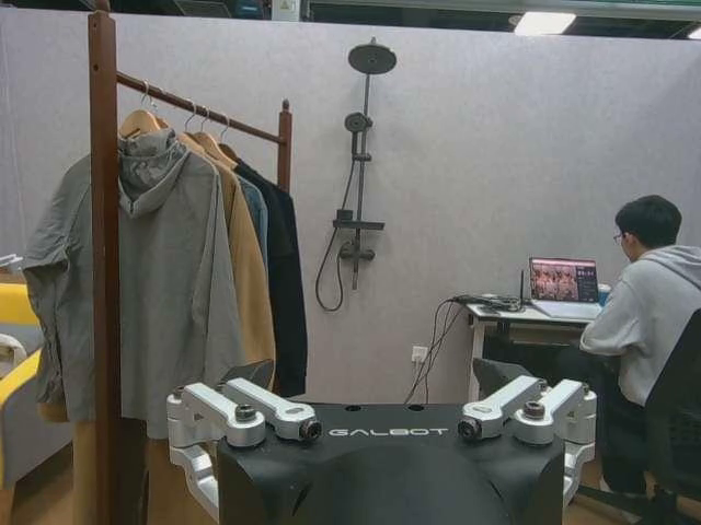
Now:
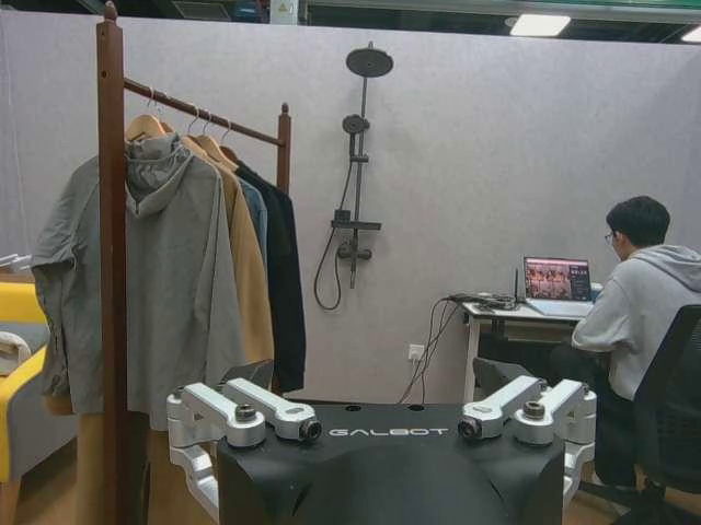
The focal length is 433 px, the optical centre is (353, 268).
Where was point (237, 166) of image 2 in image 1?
[236, 164]
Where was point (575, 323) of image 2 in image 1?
[584, 325]
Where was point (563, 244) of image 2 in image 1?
[569, 244]
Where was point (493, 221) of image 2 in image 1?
[498, 221]
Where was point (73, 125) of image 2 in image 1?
[72, 123]
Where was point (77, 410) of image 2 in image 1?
[72, 417]
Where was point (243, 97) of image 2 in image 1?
[244, 95]
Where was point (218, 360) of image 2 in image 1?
[217, 365]
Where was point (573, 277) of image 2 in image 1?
[580, 278]
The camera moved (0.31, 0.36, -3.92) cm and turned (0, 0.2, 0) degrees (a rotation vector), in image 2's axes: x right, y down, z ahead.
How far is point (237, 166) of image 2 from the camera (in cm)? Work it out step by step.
Same point in image 1: (236, 164)
Lens distortion: small
Without the rotation = (236, 164) rotated by (0, -0.2, 0) degrees = (234, 164)
Parallax in x = 234 − 237 = -3 px, too small to triangulate
Depth ≈ 118.6 cm
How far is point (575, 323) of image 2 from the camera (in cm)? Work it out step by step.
Same point in image 1: (584, 325)
Lens distortion: small
Without the rotation = (584, 325) rotated by (0, -0.2, 0) degrees = (582, 325)
Parallax in x = 582 − 575 = 7 px, too small to triangulate
Depth ≈ 192.2 cm
